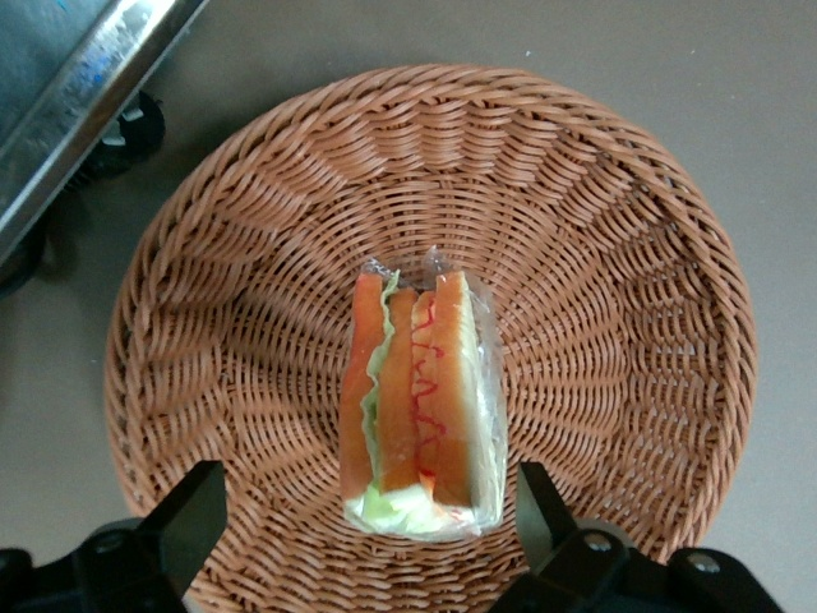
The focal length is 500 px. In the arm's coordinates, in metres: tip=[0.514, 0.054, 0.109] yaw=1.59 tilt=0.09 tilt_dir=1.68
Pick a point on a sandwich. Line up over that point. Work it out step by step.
Sandwich: at (420, 409)
Where the gripper would land: (375, 471)
Error right in the image ~ 0.016 m
Error up in the image ~ 0.020 m
Image right, in the arm's axes = (cos(yaw), sin(yaw)) = (cos(1.59), sin(1.59)) = (-0.019, 1.000)
Image up, in the arm's axes = (-sin(yaw), cos(yaw)) = (-1.000, -0.019)
Move = error right * image right + error up * image up = 0.016 * (-0.019, 1.000) + 0.020 * (-1.000, -0.019) = (-0.020, 0.016) m
Goal = tip + move = (0.514, 0.054) + (-0.020, 0.016) = (0.494, 0.070) m
Distance to move = sqrt((-0.020)**2 + 0.016**2) = 0.026 m
Lined up already (within 0.02 m)? 0.026 >= 0.02, so no
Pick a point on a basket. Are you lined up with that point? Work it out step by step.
Basket: at (613, 256)
Where the gripper would land: (375, 471)
Error right in the image ~ 0.125 m
Error up in the image ~ 0.066 m
Image right, in the arm's axes = (cos(yaw), sin(yaw)) = (cos(1.59), sin(1.59)) = (-0.019, 1.000)
Image up, in the arm's axes = (-sin(yaw), cos(yaw)) = (-1.000, -0.019)
Move = error right * image right + error up * image up = 0.125 * (-0.019, 1.000) + 0.066 * (-1.000, -0.019) = (-0.068, 0.124) m
Goal = tip + move = (0.514, 0.054) + (-0.068, 0.124) = (0.446, 0.178) m
Distance to move = sqrt((-0.068)**2 + 0.124**2) = 0.141 m
Lined up (within 0.02 m)? 0.141 >= 0.02, so no
